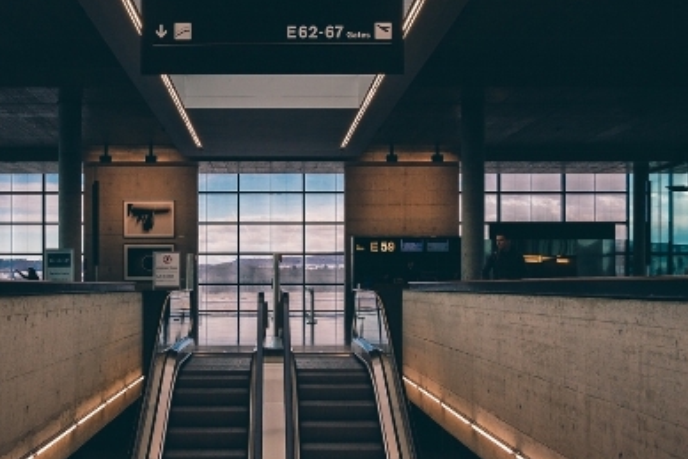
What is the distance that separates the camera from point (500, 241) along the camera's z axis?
958 inches

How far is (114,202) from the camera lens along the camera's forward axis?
27278mm

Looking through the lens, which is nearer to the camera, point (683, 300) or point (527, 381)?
point (683, 300)

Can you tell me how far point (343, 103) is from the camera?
20.2m

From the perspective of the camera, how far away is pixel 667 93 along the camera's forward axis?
1904 cm

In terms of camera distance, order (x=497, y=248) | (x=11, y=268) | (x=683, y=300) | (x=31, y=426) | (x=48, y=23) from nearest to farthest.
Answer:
(x=683, y=300), (x=31, y=426), (x=48, y=23), (x=497, y=248), (x=11, y=268)

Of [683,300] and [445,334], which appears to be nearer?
[683,300]

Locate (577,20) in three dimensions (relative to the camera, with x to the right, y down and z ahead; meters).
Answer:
(3.54, -3.20, 13.43)

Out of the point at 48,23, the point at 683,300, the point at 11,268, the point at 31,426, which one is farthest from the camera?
the point at 11,268

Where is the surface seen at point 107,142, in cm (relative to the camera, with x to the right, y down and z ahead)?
(-699, -254, 2431)

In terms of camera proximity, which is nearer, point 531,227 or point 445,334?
point 445,334

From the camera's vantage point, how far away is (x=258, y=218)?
1236 inches

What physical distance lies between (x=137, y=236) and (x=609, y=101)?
14.8 meters

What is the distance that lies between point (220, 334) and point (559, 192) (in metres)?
20.4

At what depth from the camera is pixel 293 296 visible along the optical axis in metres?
19.7

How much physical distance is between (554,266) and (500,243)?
158 centimetres

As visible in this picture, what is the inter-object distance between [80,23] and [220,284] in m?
19.4

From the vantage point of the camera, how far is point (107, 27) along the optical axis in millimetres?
13097

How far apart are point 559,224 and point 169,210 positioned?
12.1m

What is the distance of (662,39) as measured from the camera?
14773 millimetres

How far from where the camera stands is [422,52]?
1486 cm

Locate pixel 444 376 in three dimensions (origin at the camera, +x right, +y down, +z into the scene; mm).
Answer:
(1733, 2617, 14981)

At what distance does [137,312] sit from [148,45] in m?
10.4
